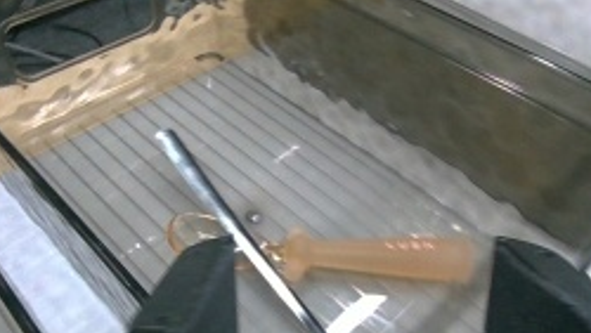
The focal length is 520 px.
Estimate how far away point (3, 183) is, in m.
0.245
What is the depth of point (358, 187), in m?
0.261
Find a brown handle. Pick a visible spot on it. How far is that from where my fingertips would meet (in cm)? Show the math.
Where the fingertips would meet: at (362, 276), depth: about 11.4 cm
Brown handle: at (436, 260), depth: about 21.8 cm
Ahead = object depth - fingertip depth = 21.8 - 11.4 = 10.4 cm
Right of the fingertips: about 4.0 cm
Down from the fingertips: about 0.0 cm
Distance = sqrt(ahead^2 + right^2 + down^2) = sqrt(10.4^2 + 4.0^2 + 0.0^2) = 11.1 cm
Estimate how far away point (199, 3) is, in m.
0.302
